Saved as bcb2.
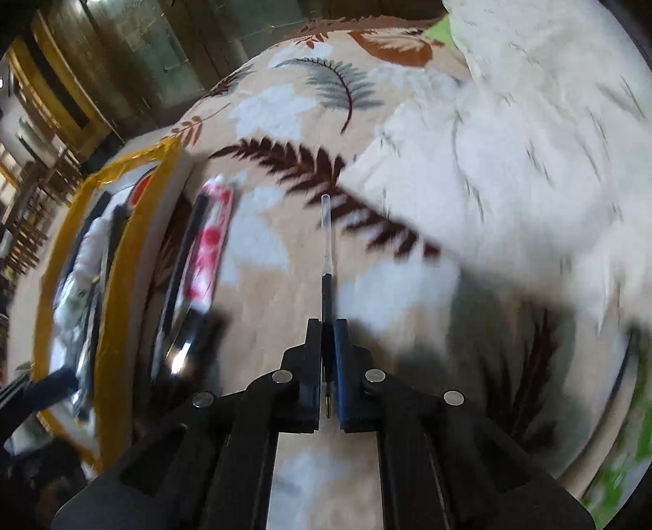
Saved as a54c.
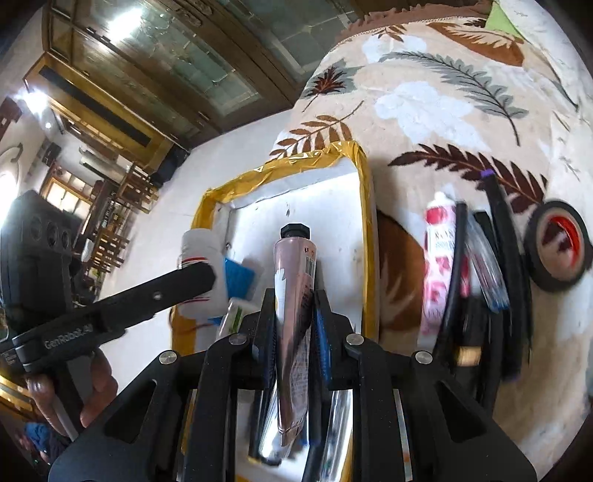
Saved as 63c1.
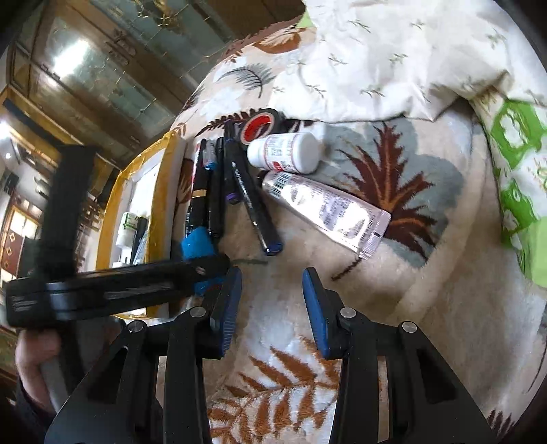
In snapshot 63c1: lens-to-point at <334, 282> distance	134 mm
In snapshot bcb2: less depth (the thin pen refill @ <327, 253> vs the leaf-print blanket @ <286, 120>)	The thin pen refill
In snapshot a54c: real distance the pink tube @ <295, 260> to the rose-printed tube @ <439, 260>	92 mm
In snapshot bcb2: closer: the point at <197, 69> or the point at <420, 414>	The point at <420, 414>
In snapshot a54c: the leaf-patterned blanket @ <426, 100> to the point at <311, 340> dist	244 mm
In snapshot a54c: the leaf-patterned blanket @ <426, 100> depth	174 mm
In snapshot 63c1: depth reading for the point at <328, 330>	71 mm
